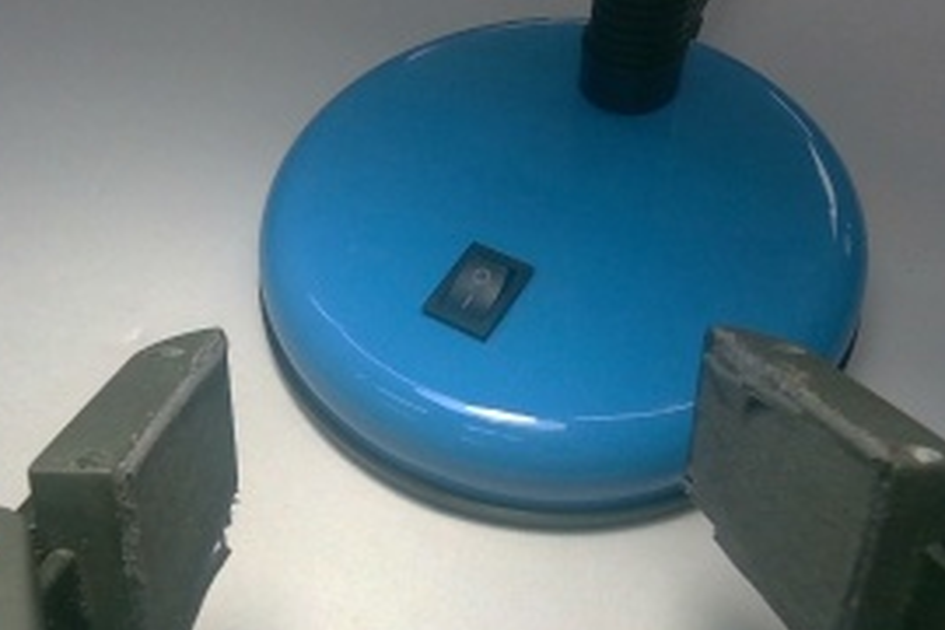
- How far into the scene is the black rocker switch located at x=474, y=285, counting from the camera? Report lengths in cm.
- Roughly 16 centimetres.
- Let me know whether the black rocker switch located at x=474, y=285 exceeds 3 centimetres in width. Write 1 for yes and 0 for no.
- 0
